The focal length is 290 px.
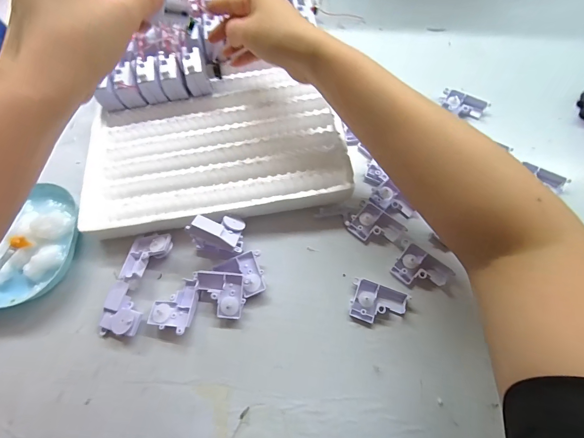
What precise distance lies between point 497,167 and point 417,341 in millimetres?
159

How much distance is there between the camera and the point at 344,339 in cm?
26.2

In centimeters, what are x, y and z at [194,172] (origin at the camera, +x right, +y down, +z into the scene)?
(-10.5, -5.1, 31.4)

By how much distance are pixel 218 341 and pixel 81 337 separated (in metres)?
0.136

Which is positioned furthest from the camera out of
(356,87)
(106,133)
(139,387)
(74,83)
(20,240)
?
(106,133)

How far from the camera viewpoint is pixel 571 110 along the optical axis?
0.334m

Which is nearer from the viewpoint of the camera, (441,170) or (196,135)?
(441,170)

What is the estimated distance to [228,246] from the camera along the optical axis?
0.888ft

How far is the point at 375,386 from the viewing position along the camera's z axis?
0.813ft

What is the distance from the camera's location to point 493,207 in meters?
0.193

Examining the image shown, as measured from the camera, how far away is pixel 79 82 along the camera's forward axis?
0.604 ft

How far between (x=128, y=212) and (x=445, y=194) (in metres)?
0.306

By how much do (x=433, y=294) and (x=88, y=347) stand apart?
13.12 inches

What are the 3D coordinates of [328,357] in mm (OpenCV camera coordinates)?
(32, 123, 258)

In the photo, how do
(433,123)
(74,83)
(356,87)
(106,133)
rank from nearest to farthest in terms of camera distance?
(74,83) < (433,123) < (356,87) < (106,133)

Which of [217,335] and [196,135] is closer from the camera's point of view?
[217,335]

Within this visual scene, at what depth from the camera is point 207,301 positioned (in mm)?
287

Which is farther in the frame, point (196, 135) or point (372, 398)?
point (196, 135)

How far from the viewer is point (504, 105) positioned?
0.350 meters

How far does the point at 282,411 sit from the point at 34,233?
0.308 metres

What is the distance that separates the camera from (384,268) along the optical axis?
28.6 centimetres

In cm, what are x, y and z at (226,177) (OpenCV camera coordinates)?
(-7.2, -4.6, 32.0)

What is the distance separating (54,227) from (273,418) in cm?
29.5
